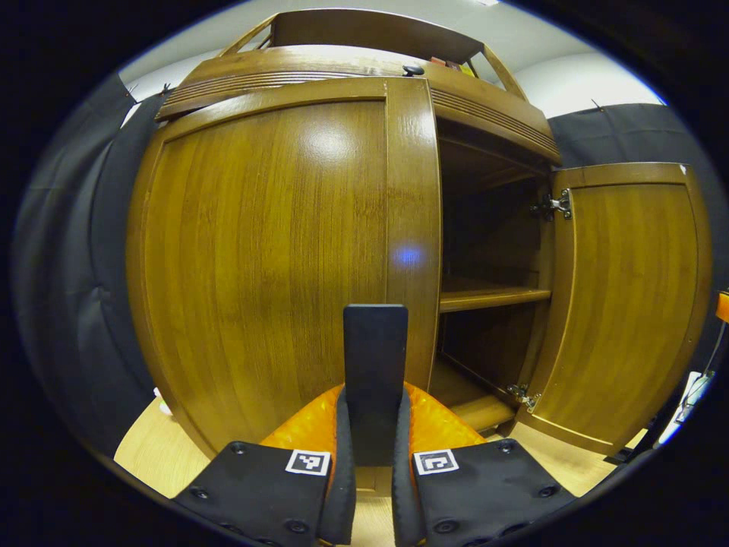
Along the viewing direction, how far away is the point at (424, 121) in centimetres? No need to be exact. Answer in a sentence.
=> That's 15 centimetres.
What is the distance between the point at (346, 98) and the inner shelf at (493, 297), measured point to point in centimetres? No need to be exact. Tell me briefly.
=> 29 centimetres or so.
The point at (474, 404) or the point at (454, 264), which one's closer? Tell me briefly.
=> Looks like the point at (474, 404).
